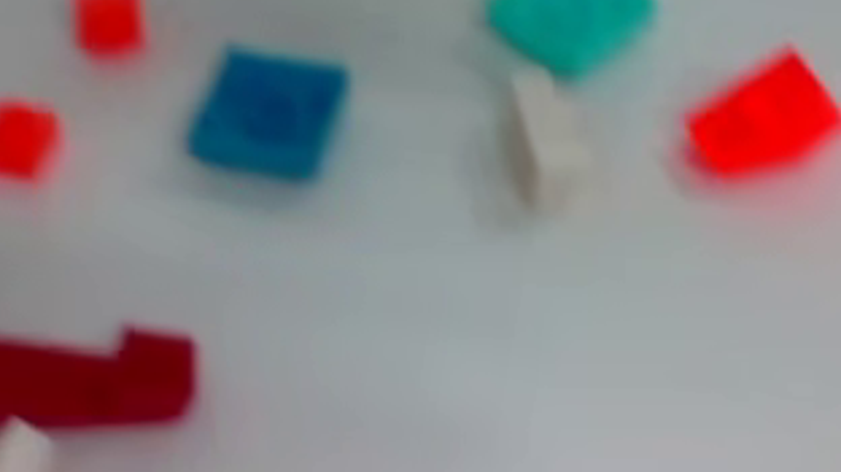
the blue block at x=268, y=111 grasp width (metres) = 0.03
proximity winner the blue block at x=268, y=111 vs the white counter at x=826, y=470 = white counter
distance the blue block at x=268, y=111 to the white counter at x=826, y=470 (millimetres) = 148
